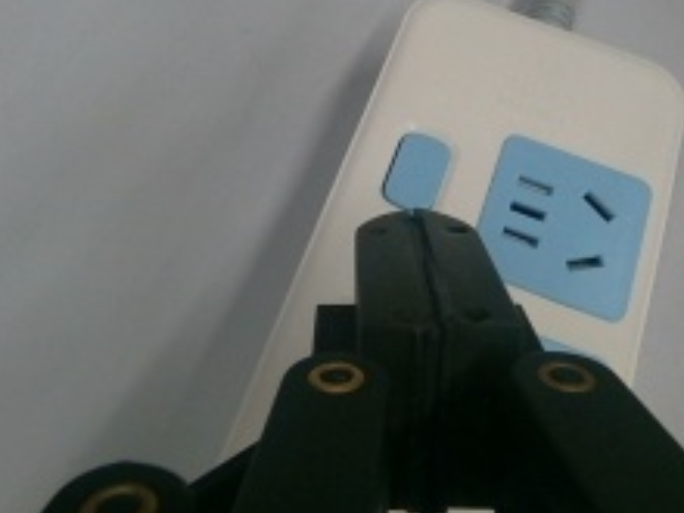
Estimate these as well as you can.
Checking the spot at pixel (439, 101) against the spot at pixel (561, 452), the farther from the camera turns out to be the spot at pixel (439, 101).
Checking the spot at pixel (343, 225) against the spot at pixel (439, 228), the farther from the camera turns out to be the spot at pixel (343, 225).
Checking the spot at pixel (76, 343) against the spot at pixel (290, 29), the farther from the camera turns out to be the spot at pixel (290, 29).
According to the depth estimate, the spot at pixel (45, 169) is one hundred seventy-one millimetres from the camera.
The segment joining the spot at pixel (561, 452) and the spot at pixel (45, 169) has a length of one hundred fifty-two millimetres.
